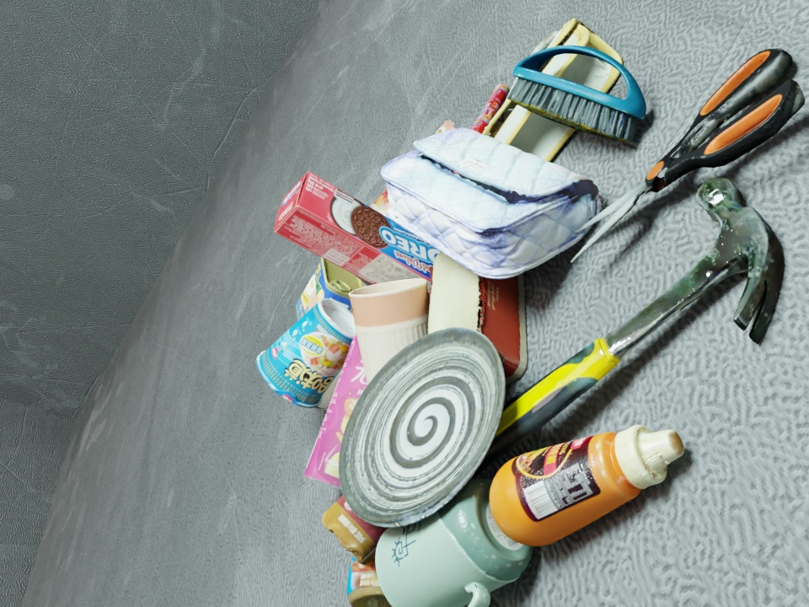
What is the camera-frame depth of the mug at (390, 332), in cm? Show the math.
Edge pixels: (369, 285), (369, 381)
True size across the view ≈ 10.3 cm
Size in the image = 381 - 285 = 96 px
Focal length ≈ 770 px
Depth = focal length × true size / size in the image = 770 × 10.3 / 96 = 82.6 cm
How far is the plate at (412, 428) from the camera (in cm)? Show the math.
Edge pixels: (480, 332), (366, 522)
True size across the view ≈ 18.3 cm
Size in the image = √((480 - 366)² + (522 - 332)²) = 222 px
Depth = focal length × true size / size in the image = 770 × 18.3 / 222 = 63.5 cm
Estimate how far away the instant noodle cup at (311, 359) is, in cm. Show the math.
Edge pixels: (269, 387), (352, 314)
True size across the view ≈ 13.5 cm
Size in the image = √((352 - 269)² + (387 - 314)²) = 111 px
Depth = focal length × true size / size in the image = 770 × 13.5 / 111 = 93.6 cm
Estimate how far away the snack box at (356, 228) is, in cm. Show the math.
Edge pixels: (284, 197), (431, 279)
True size across the view ≈ 18.8 cm
Size in the image = √((431 - 284)² + (279 - 197)²) = 168 px
Depth = focal length × true size / size in the image = 770 × 18.8 / 168 = 86.2 cm
